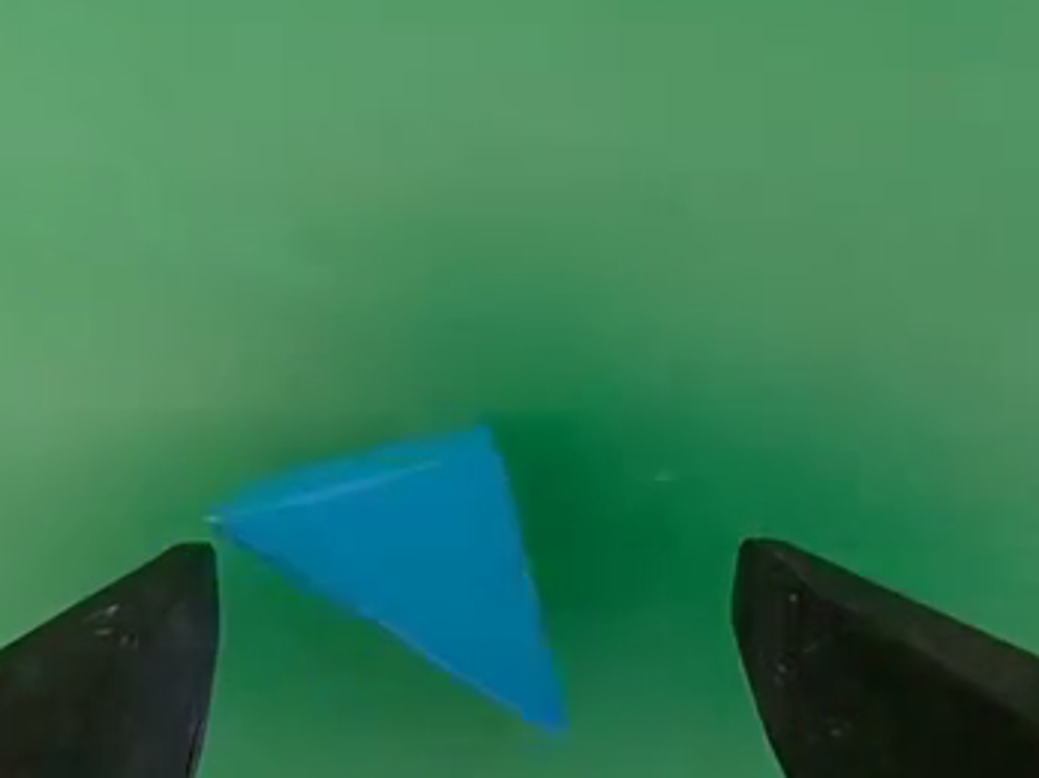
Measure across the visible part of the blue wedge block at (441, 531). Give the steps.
Real size ≈ 2.2 cm
Endpoints: (385, 625), (493, 445)
Size in the image = √((493 - 385)² + (625 - 445)²) = 210 px
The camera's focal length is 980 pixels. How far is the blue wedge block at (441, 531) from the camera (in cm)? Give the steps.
Distance = focal length · real size / size in the image = 980 · 2.2 / 210 = 10.3 cm
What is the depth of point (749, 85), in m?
0.115
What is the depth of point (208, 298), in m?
0.121
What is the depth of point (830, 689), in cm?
8.7
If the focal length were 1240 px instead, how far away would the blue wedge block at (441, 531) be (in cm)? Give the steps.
Distance = focal length · real size / size in the image = 1240 · 2.2 / 210 = 13.0 cm
